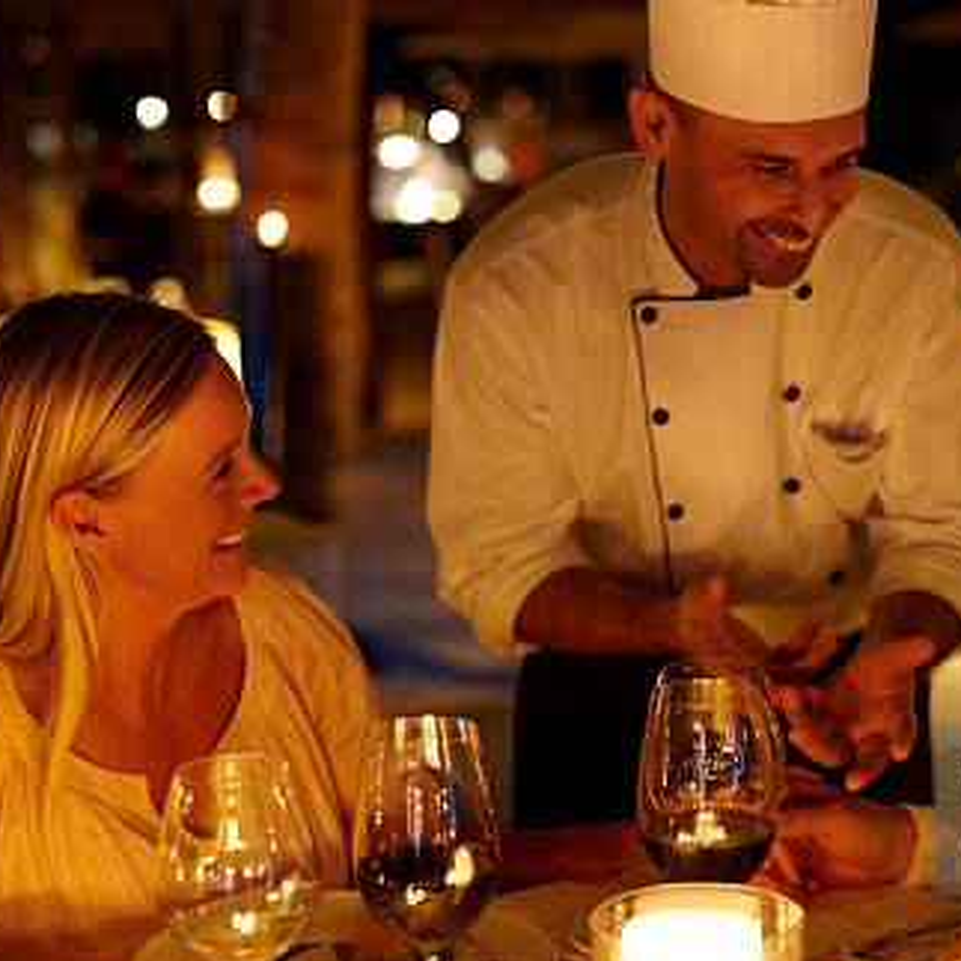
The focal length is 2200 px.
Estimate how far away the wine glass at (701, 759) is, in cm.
169.0
